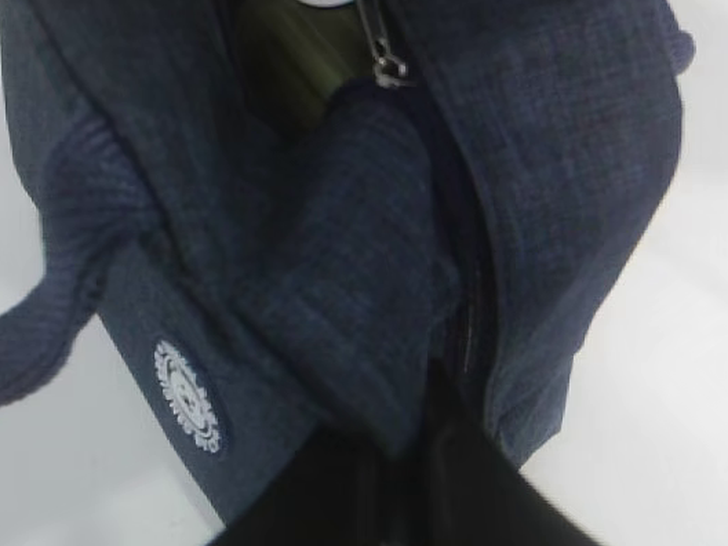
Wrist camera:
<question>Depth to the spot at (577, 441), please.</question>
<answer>0.281 m</answer>
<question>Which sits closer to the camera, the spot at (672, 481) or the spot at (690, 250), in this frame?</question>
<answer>the spot at (672, 481)</answer>
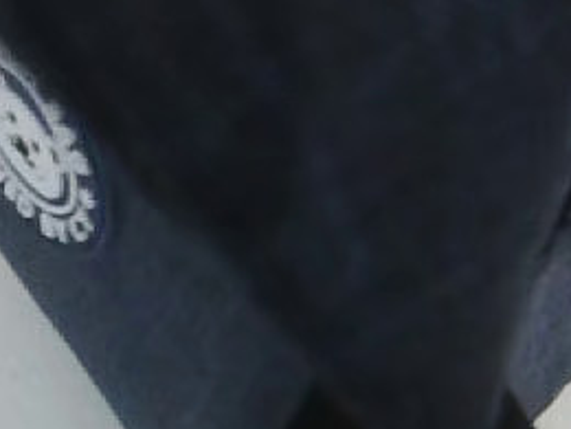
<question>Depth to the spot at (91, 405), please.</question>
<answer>0.233 m</answer>
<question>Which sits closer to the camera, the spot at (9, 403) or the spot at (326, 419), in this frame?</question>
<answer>the spot at (326, 419)</answer>
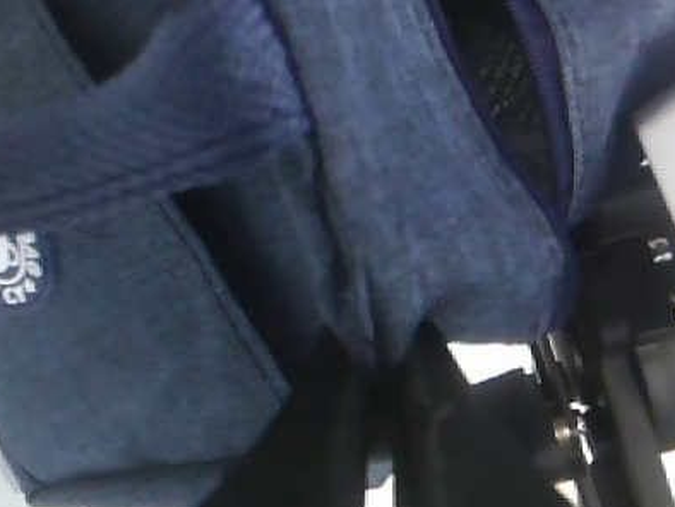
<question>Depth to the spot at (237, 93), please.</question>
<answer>0.099 m</answer>
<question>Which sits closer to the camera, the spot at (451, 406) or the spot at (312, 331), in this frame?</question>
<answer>the spot at (451, 406)</answer>
